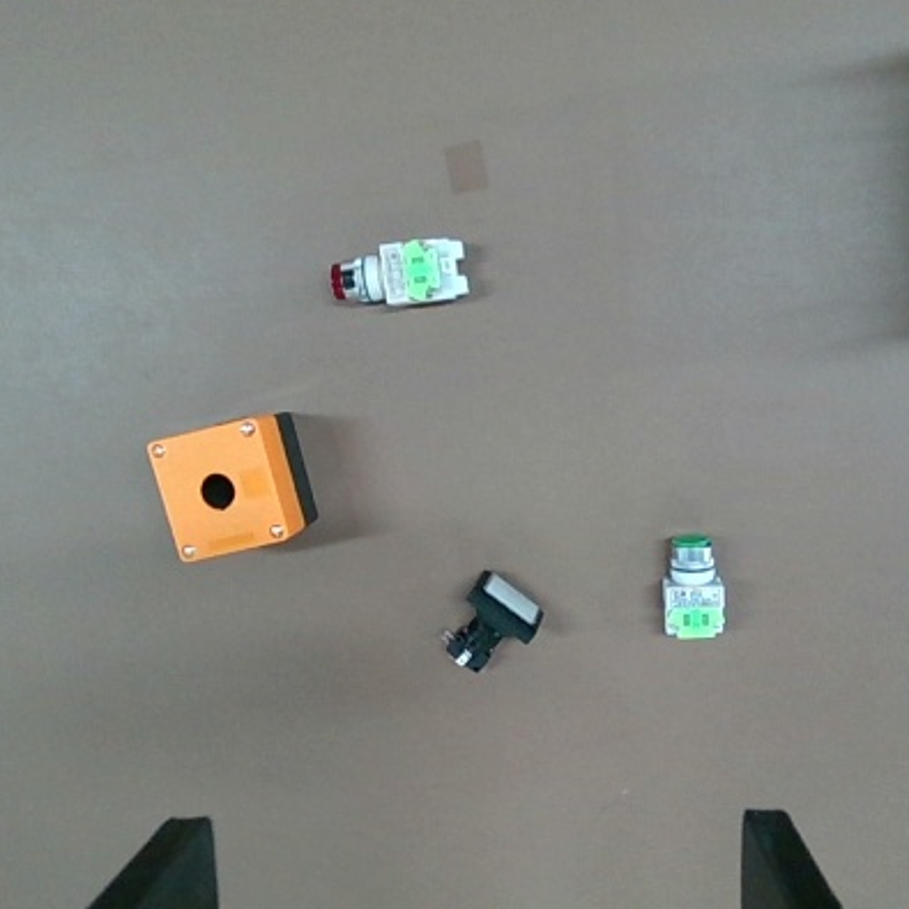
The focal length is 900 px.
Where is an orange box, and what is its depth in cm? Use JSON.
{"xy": [235, 482], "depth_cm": 53.3}
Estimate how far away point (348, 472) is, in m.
0.595
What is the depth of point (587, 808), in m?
0.627
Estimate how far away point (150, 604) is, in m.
0.617
